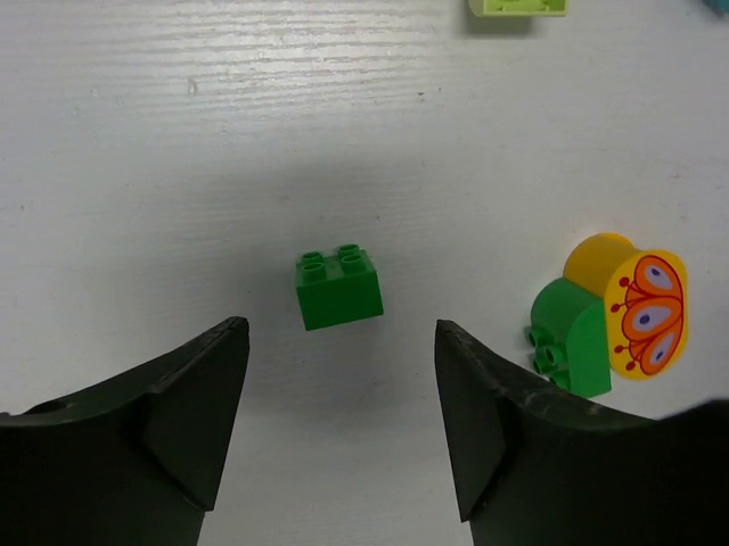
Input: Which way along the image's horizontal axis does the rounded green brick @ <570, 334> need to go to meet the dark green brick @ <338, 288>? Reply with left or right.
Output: left
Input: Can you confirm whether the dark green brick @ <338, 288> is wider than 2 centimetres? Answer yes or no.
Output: yes
